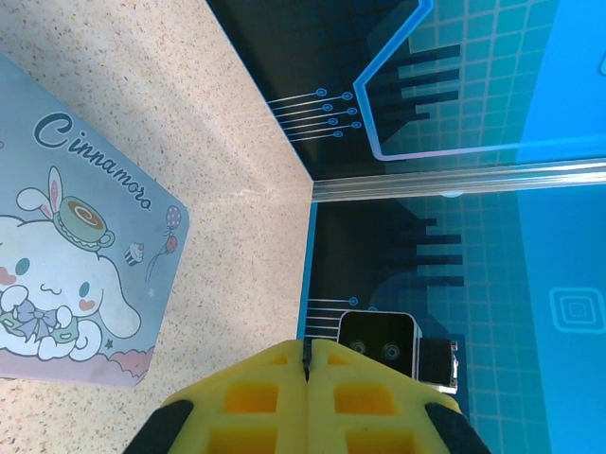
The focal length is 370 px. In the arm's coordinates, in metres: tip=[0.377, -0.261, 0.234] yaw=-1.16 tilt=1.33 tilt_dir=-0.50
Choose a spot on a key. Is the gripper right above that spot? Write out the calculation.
Key: at (307, 359)
Where the gripper would land: left of the picture
Error right in the picture ≈ -0.015 m (measured in the arm's xy plane; from this camera angle, the point appears right of the landing spot)
Error up in the picture ≈ 0.003 m
Picture right, in the arm's axes = (cos(yaw), sin(yaw)) = (cos(-1.16), sin(-1.16)) = (0.399, -0.917)
Picture up, in the arm's axes = (-sin(yaw), cos(yaw)) = (0.917, 0.399)
Move = error right * picture right + error up * picture up = -0.015 * (0.399, -0.917) + 0.003 * (0.917, 0.399) = (-0.003, 0.015) m
Target = tip + move = (0.377, -0.261) + (-0.003, 0.015) = (0.374, -0.246) m
Length of the move = sqrt((-0.003)^2 + 0.015^2) = 0.015 m
Lined up (within 0.02 m)? 0.015 < 0.02, so yes
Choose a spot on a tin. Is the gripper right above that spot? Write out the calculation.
Tin: at (75, 273)
Where the gripper would land: left of the picture
Error right in the picture ≈ 0.052 m
Error up in the picture ≈ 0.025 m
Picture right, in the arm's axes = (cos(yaw), sin(yaw)) = (cos(-1.16), sin(-1.16)) = (0.399, -0.917)
Picture up, in the arm's axes = (-sin(yaw), cos(yaw)) = (0.917, 0.399)
Move = error right * picture right + error up * picture up = 0.052 * (0.399, -0.917) + 0.025 * (0.917, 0.399) = (0.044, -0.038) m
Target = tip + move = (0.377, -0.261) + (0.044, -0.038) = (0.421, -0.299) m
Length of the move = sqrt(0.044^2 + (-0.038)^2) = 0.058 m
Lined up (within 0.02 m)? 0.058 >= 0.02, so no
